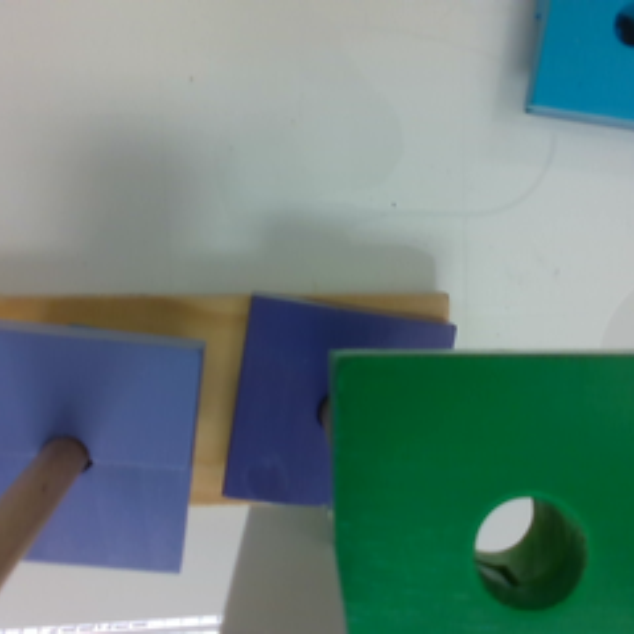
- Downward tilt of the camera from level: 84 degrees
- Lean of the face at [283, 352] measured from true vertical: 86 degrees
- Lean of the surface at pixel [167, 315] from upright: 80 degrees
